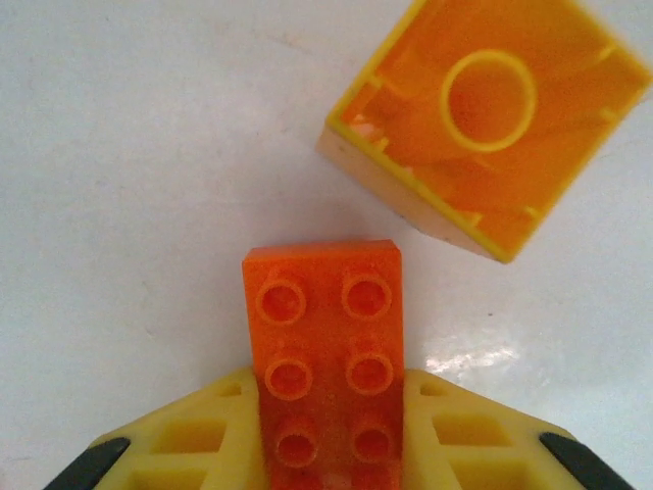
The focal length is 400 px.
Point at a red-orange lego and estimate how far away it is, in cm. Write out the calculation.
Pixel: (322, 300)
Opposite edges: (254, 368), (403, 364)
Size in pixels = √((403 − 254)² + (368 − 364)²) = 149 px
Actual size ≈ 3.0 cm
Distance from the camera = focal length × actual size / size in pixels = 400 × 3.0 / 149 = 8.1 cm
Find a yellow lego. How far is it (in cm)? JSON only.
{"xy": [486, 101], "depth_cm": 5.9}
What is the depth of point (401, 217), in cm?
9.5
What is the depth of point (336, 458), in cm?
8.4
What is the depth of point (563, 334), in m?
0.10
